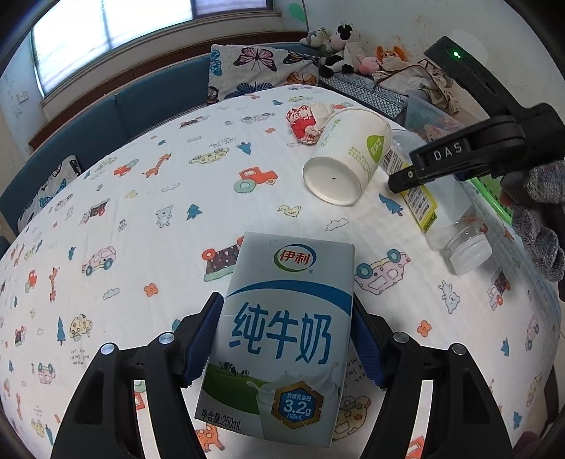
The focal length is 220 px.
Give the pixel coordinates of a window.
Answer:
[117, 35]

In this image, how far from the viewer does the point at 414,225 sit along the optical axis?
0.571 ft

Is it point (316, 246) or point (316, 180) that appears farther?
point (316, 180)

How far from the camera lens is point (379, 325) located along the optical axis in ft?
0.271

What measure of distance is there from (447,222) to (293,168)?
158 millimetres

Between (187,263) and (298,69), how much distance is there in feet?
3.778

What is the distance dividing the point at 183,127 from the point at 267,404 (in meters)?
0.376

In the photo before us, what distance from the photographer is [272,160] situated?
0.229 metres

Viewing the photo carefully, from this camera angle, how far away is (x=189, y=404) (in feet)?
0.334

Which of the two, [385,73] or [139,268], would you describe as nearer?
[139,268]

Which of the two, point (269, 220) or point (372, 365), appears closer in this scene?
point (372, 365)

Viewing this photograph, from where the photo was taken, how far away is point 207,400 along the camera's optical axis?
69 mm

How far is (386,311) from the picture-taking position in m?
0.134

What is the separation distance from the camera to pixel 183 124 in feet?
1.006

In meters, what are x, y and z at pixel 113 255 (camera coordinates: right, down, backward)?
(-0.165, 0.014, -0.167)

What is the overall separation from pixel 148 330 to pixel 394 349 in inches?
6.19

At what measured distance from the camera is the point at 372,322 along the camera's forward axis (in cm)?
8.5

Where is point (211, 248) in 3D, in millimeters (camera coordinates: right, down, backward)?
(-56, 7, -168)
